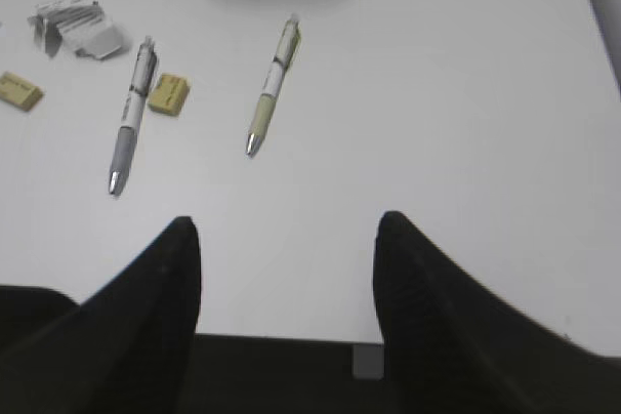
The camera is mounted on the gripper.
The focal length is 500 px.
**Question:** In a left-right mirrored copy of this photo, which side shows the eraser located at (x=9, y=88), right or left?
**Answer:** right

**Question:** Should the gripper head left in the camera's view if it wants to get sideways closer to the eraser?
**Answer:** yes

